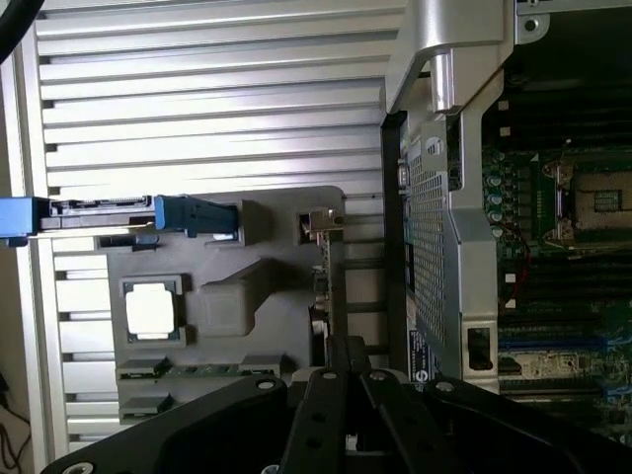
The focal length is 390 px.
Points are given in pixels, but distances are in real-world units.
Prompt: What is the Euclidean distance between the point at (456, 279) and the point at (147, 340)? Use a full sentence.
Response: The distance of the point at (456, 279) from the point at (147, 340) is about 28 centimetres.

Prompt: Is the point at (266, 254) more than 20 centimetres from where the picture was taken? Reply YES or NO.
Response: YES

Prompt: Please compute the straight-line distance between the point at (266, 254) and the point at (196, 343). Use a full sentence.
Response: The distance of the point at (266, 254) from the point at (196, 343) is about 11 centimetres.

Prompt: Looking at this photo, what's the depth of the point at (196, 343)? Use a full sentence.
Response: The point at (196, 343) sits 36 centimetres from the camera.

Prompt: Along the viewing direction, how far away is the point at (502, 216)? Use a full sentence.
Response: The distance from the camera to the point at (502, 216) is 32 centimetres.

